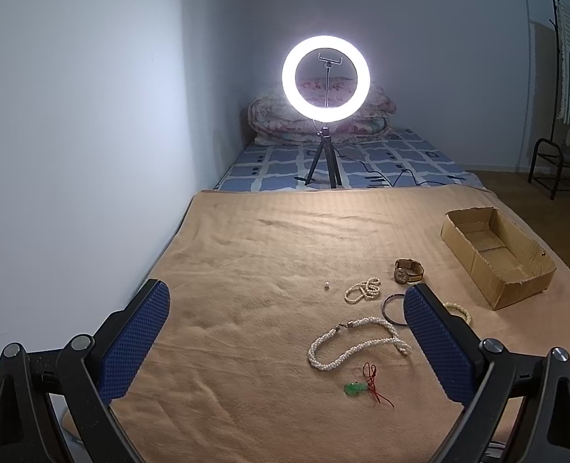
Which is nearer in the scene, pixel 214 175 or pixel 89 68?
pixel 89 68

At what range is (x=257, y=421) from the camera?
30.1 centimetres

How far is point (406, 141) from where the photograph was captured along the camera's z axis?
1429mm

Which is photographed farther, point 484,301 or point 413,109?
point 413,109

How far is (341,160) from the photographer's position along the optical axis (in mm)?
1162

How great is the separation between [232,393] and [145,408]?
0.127m

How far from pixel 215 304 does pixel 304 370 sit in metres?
0.197

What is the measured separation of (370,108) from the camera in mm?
1256

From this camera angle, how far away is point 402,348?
0.376 m

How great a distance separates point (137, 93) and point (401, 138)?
1417 mm

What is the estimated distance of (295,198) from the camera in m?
0.822

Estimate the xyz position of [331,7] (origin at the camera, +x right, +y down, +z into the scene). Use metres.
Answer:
(0.299, -1.393, 1.357)

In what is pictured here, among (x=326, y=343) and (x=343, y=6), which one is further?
(x=343, y=6)

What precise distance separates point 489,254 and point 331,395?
459 millimetres

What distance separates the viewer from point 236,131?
49.37 inches

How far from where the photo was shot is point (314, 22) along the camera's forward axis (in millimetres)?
1427

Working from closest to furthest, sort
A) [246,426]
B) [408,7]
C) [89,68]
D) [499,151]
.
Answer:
[246,426]
[89,68]
[408,7]
[499,151]

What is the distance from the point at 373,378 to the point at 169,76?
0.772 metres

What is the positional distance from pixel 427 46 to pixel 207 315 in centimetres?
200.1

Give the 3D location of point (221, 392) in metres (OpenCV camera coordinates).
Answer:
(-0.085, 0.222, 0.338)

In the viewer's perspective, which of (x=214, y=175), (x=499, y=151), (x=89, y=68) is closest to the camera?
(x=89, y=68)

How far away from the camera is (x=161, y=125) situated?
1.985 feet

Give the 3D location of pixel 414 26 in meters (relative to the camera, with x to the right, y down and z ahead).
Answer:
(0.864, -1.326, 1.365)
